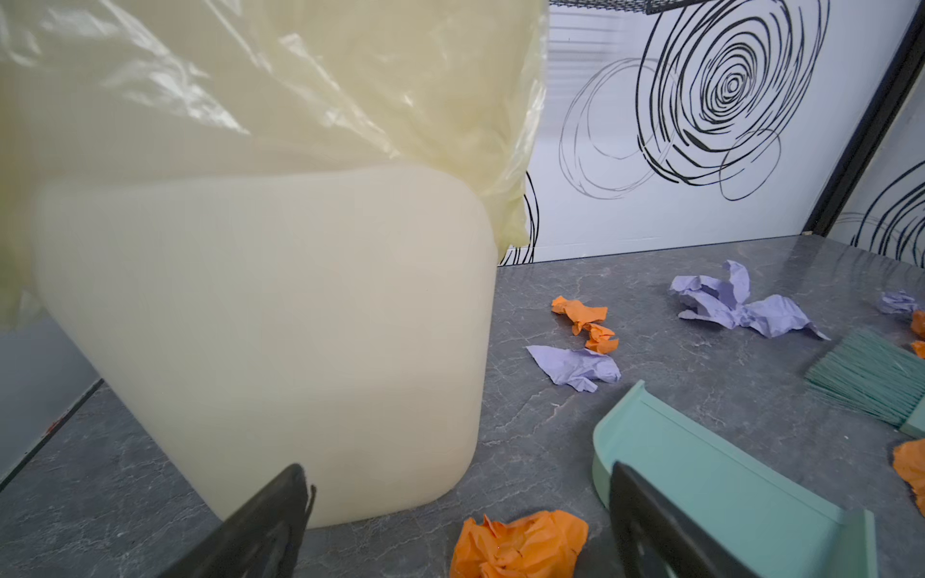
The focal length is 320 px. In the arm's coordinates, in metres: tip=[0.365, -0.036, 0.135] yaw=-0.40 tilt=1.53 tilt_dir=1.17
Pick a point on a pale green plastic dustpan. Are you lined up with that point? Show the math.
Pale green plastic dustpan: pixel (788, 534)
Spot straight below the gripper: below the image
Error right in the image ≈ 0.209 m
Error up in the image ≈ 0.049 m
Image right, in the arm's axes = (cos(yaw), sin(yaw)) = (cos(-0.40), sin(-0.40)) = (0.921, -0.389)
Image up, in the arm's axes = (-sin(yaw), cos(yaw)) = (0.389, 0.921)
Move = error right × image right + error up × image up = 0.209 × (0.921, -0.389) + 0.049 × (0.389, 0.921) = (0.212, -0.036) m
Goal = tip + move = (0.365, -0.036) + (0.212, -0.036) = (0.577, -0.072) m
Distance to move = √(0.212² + (-0.036)²) = 0.215 m
Lined up (within 0.02 m)? 0.215 ≥ 0.02, so no
